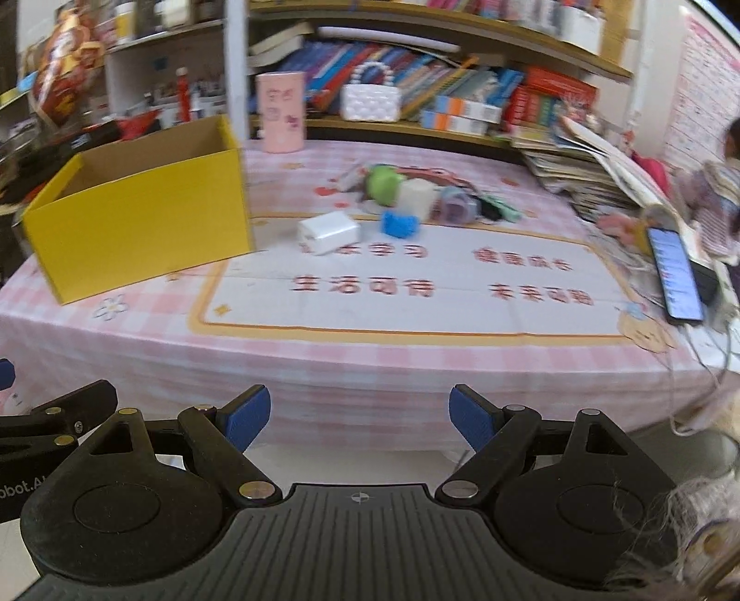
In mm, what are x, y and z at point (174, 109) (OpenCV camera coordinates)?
(-503, -547, 741)

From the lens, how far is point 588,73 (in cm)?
69.2

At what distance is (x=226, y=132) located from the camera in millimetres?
369

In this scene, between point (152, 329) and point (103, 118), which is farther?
point (103, 118)

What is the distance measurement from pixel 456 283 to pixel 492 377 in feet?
0.372

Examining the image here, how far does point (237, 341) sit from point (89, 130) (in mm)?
759

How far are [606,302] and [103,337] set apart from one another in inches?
21.36

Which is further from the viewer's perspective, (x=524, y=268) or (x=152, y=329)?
(x=524, y=268)

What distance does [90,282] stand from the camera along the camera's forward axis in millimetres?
284

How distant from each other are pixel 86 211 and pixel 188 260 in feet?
0.402

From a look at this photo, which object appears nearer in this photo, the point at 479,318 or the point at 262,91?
the point at 479,318

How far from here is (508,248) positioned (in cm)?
40.0

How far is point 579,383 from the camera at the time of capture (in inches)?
10.49

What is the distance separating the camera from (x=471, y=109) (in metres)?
0.649

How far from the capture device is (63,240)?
0.789ft

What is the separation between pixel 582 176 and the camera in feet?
1.711

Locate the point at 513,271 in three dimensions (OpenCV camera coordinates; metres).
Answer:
(0.177, -0.041, 0.363)
